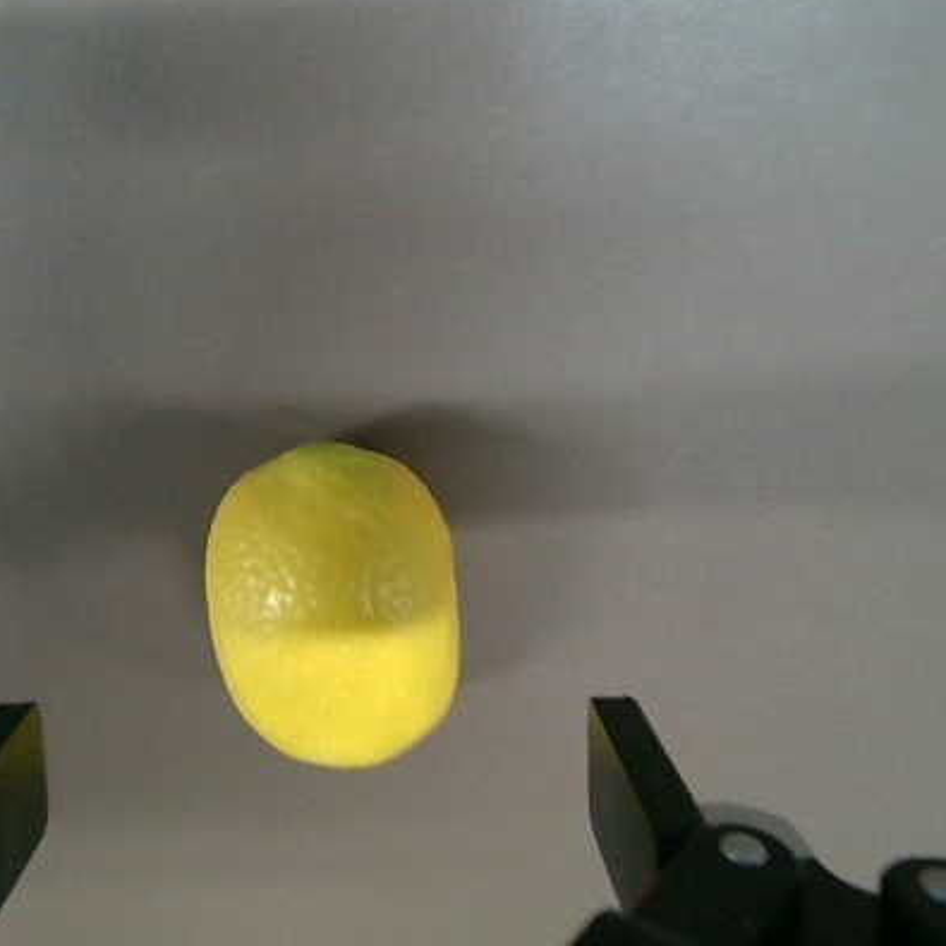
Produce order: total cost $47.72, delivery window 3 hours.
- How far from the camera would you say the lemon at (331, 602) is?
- 20.8 centimeters.
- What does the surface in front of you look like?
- A plain, smooth grey surface
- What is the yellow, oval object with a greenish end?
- A lemon
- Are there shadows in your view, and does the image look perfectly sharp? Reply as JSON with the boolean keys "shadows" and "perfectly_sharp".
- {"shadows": true, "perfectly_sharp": false}
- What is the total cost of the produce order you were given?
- The total cost of the produce order is $47.72.
